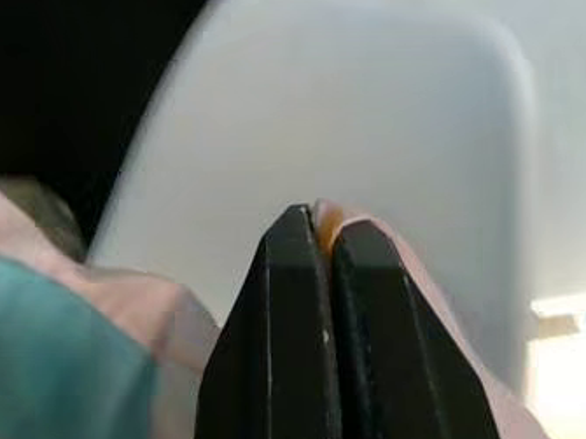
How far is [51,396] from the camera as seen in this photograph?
113mm

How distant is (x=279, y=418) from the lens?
0.229 ft

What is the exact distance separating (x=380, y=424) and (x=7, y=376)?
7.0cm

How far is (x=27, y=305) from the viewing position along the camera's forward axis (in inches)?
4.79

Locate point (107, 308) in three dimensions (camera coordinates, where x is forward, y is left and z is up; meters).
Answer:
(0.124, 0.032, -0.015)

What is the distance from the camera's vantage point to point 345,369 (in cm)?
7.8

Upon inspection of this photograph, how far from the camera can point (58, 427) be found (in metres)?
0.111

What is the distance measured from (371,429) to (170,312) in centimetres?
6.4

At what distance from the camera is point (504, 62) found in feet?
1.582

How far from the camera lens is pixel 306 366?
0.075 m

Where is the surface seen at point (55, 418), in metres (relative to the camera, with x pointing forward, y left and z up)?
(0.112, 0.037, -0.031)

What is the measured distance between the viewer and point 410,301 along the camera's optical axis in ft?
0.278

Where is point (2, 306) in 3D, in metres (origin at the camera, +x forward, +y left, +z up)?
(0.121, 0.050, -0.015)

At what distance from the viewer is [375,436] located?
0.232ft
